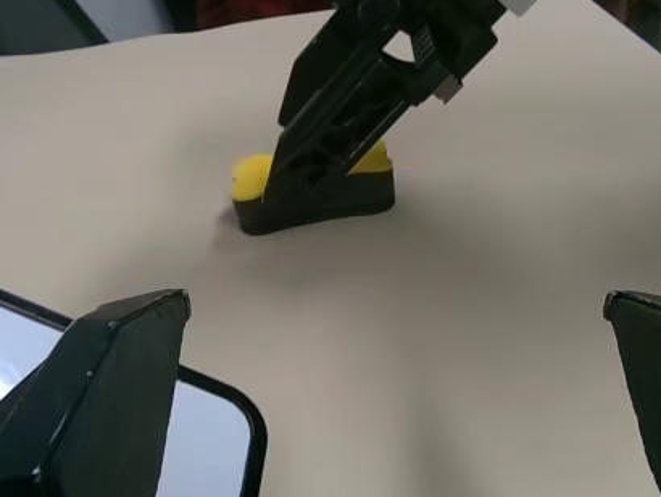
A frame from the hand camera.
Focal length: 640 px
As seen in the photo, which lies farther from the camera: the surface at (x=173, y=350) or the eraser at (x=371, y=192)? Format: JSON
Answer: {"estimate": "eraser at (x=371, y=192)"}
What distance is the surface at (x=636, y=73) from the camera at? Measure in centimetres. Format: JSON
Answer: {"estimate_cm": 34.2}
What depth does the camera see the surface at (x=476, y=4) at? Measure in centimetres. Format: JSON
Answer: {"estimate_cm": 20.5}
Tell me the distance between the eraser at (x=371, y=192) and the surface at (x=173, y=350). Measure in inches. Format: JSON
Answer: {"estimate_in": 7.0}
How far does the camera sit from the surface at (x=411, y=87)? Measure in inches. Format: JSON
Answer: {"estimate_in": 8.8}
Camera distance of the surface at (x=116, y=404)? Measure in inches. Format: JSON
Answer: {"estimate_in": 2.8}
